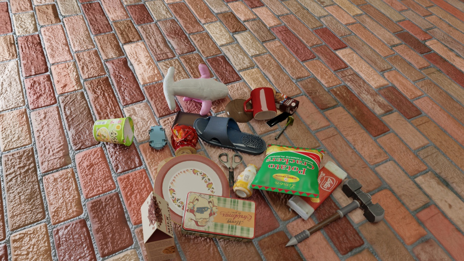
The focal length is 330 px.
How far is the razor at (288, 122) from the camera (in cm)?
121.1
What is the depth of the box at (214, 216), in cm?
93.8
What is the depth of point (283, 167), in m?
1.00
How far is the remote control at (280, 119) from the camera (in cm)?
125.5
